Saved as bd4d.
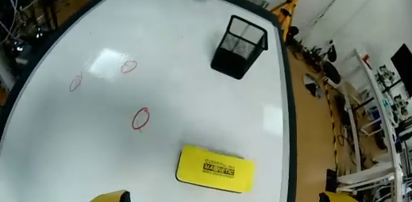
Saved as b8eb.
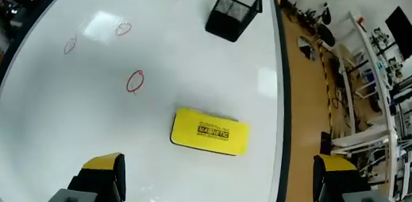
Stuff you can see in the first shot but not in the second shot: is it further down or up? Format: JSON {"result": "up"}
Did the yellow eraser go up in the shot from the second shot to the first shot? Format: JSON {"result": "no"}
